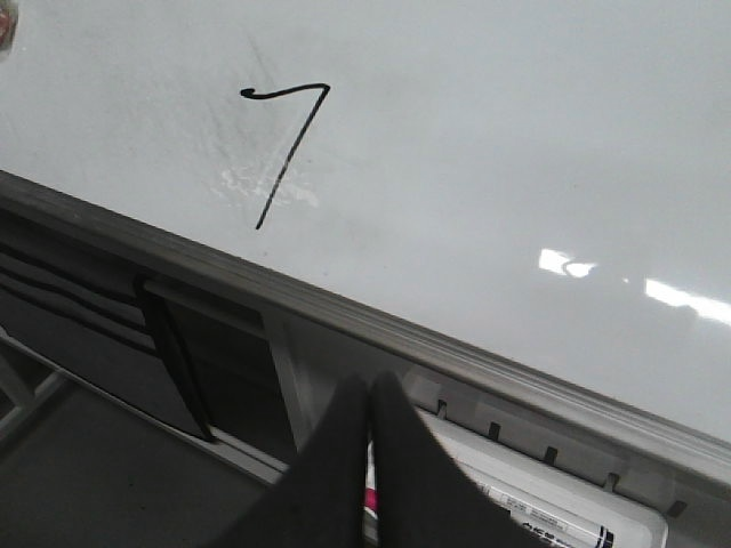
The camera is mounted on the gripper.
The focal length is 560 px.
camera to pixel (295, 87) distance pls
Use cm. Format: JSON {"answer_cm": 32.4}
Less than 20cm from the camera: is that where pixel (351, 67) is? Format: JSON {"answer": false}
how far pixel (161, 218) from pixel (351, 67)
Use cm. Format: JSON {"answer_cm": 15.9}
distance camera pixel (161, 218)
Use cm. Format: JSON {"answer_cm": 36.7}
